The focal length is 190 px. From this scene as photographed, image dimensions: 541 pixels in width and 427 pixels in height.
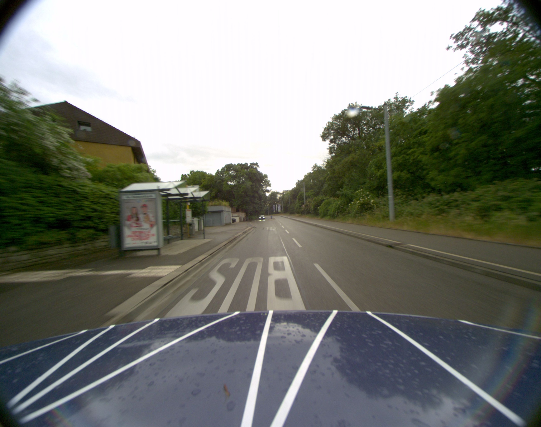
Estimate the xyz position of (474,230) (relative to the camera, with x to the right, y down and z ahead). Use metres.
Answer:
(8.18, 0.59, 7.64)

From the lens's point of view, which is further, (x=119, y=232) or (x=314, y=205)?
(x=314, y=205)

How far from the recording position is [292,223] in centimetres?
2685

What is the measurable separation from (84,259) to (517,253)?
1466 cm

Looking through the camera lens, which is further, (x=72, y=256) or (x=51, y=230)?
(x=72, y=256)

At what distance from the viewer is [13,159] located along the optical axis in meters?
6.41

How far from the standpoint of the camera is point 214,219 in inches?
1165

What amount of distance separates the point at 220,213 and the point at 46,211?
2372cm

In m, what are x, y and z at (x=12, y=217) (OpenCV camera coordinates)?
(-7.09, 0.06, 5.20)

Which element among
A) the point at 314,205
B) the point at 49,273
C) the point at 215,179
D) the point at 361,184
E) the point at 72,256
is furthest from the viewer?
the point at 215,179

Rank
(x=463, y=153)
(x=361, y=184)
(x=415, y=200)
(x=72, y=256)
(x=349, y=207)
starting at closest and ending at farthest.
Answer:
(x=72, y=256), (x=463, y=153), (x=415, y=200), (x=349, y=207), (x=361, y=184)

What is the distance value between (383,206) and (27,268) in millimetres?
20565

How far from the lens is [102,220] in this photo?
315 inches

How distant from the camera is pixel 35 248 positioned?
5.80 metres

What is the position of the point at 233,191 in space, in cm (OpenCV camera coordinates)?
(-1186, -758, 5937)

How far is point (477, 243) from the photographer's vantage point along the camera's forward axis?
7066 millimetres

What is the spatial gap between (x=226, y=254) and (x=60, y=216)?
569cm

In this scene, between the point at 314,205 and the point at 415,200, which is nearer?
the point at 415,200

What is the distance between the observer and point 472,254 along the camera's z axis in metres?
5.93

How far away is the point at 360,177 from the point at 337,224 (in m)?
8.84

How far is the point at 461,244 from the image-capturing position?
7.34 metres

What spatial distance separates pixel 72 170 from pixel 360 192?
23404 millimetres

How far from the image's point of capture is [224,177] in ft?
184
